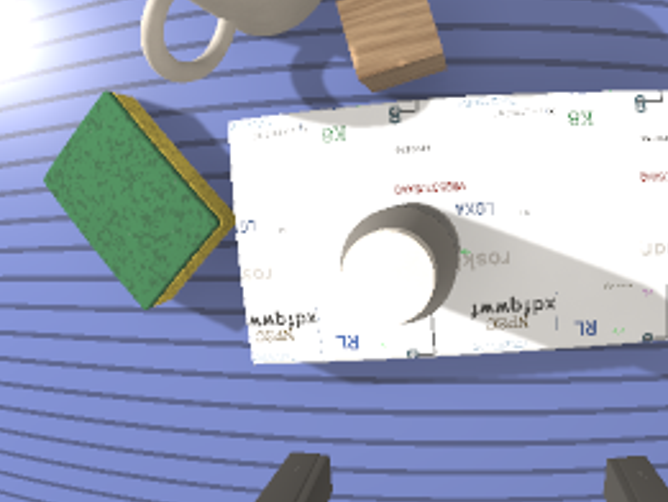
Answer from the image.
Input: Length of the straight line joining the sponge @ x=136, y=201 and the bottle @ x=400, y=262?
Output: roughly 176 mm
Input: Which of the two, the bottle @ x=400, y=262 or the sponge @ x=136, y=201, is further from the camera?
Output: The sponge is more distant.
Input: quick q: the cube @ x=392, y=34 under 100 mm from the cam?
Output: Nope.
Input: Depth reading at the box @ x=513, y=198?
Output: The box @ x=513, y=198 sits about 252 mm away.
Input: Give the depth of the spot at x=185, y=190 relative to the camera.
Output: It's roughly 291 mm from the lens.
Input: Tell me how far into the scene the spot at x=282, y=206 sits, measured from the camera.
Output: Roughly 278 mm from the viewpoint.
Input: With the spot at x=438, y=203 as zero, what's the depth of the spot at x=21, y=119?
Output: That's about 88 mm.
Input: What's the camera's distance to the spot at x=264, y=295?
Output: Approximately 286 mm.
